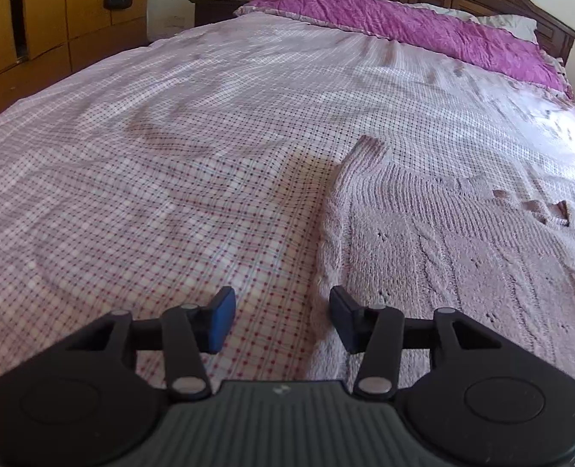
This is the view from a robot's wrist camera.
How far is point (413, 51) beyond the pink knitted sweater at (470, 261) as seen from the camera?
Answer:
roughly 766 mm
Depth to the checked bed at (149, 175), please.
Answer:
roughly 254 mm
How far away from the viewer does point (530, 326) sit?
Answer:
roughly 181 mm
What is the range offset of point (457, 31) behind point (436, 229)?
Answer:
roughly 869 mm
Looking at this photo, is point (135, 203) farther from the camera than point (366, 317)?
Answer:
yep
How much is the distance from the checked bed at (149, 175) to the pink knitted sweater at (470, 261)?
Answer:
roughly 271 mm
